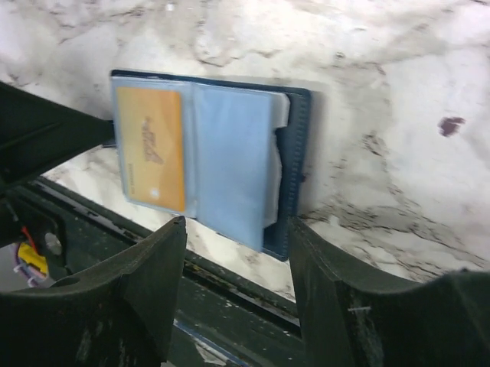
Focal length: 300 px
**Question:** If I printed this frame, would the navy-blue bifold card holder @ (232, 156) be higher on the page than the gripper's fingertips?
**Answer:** Yes.

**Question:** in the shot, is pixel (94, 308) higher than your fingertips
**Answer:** No.

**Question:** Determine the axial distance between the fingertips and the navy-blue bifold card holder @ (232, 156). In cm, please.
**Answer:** Roughly 4.6 centimetres ahead of the tips.

